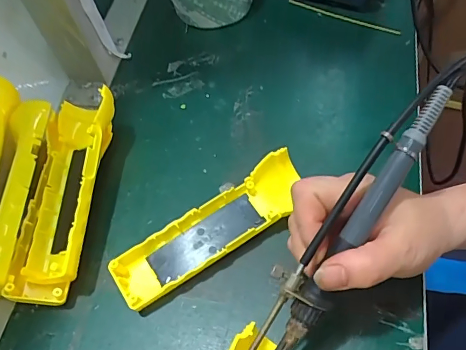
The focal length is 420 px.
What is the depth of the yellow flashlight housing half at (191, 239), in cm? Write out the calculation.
Opposite edges: (120, 292), (296, 171)
Real span: about 16.3 cm
Span in pixels = sqrt((296 - 120)^2 + (292 - 171)^2) = 214 px
Depth = focal length * real span / span in pixels = 420 * 16.3 / 214 = 32.0 cm
